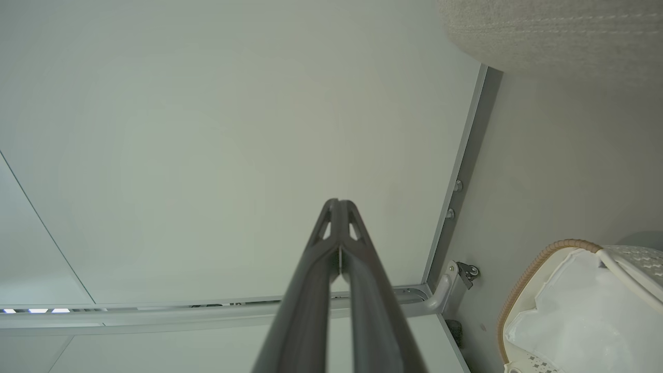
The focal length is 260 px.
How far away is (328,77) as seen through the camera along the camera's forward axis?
0.573m

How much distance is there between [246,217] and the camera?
72.6 cm

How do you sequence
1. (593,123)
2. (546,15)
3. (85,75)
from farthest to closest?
(85,75) > (593,123) > (546,15)

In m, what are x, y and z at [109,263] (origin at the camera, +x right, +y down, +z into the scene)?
(-0.679, 0.240, 0.752)

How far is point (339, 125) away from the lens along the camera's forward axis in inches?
24.68

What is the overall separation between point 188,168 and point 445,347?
0.861m

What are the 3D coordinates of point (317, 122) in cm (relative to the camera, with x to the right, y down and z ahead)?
(-3.3, -15.3, 61.9)

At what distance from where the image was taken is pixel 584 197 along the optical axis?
0.434 metres

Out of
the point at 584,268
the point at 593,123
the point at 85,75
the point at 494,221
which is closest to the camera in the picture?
the point at 584,268

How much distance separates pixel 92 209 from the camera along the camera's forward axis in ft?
2.158

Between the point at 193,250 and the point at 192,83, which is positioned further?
the point at 193,250

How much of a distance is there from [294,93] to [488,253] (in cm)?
65.6

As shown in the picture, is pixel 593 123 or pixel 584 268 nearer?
pixel 584 268

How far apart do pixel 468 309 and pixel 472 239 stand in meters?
0.224

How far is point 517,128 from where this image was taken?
57.8cm

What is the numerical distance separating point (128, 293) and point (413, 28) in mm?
1145

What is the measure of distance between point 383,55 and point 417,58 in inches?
3.11

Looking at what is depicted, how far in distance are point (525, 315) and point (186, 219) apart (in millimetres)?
804

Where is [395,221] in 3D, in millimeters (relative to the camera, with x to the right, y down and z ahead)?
(200, 113, 787)

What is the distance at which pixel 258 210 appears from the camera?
72.1 cm

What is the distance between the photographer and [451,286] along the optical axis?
0.753 m

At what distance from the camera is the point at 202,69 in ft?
1.769

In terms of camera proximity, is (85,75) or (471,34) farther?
(85,75)
